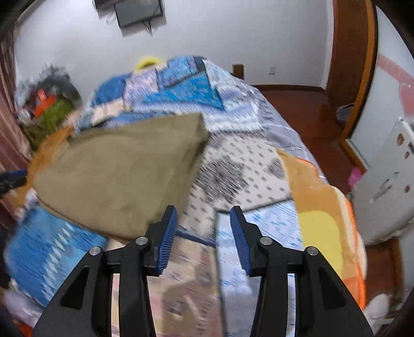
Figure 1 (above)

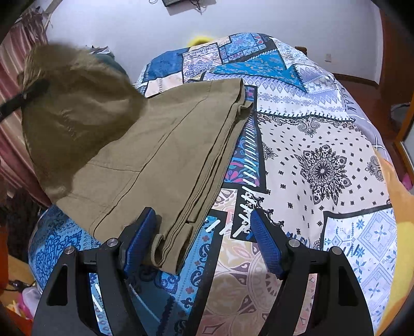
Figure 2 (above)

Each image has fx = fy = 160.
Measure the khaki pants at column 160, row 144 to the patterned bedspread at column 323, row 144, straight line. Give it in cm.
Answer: 25.1 cm
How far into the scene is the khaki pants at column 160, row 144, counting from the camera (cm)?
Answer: 16.9 cm
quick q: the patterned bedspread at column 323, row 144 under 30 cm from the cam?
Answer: yes
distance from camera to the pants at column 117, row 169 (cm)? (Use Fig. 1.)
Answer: 22.7 cm
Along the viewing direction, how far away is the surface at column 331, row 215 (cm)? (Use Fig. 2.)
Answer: 14.9 cm
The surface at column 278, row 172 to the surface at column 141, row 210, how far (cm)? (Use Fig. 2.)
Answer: 14.3 cm
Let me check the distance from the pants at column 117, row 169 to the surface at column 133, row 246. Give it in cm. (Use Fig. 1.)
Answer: 19.0 cm
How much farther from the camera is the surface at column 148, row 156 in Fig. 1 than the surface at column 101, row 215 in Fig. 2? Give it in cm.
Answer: 15.1 cm
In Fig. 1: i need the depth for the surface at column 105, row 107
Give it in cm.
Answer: 61.6 cm
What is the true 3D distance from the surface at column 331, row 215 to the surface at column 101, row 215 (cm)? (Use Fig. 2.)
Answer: 25.5 cm
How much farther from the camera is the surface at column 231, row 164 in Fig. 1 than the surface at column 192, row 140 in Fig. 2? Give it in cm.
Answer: 14.9 cm
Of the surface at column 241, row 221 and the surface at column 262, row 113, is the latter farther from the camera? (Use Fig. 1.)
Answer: yes
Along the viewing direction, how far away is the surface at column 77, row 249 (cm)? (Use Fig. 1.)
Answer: 12.4 cm
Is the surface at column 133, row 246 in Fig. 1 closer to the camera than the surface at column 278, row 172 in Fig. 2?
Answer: yes
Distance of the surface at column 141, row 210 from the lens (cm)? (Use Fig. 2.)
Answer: 12.0 cm
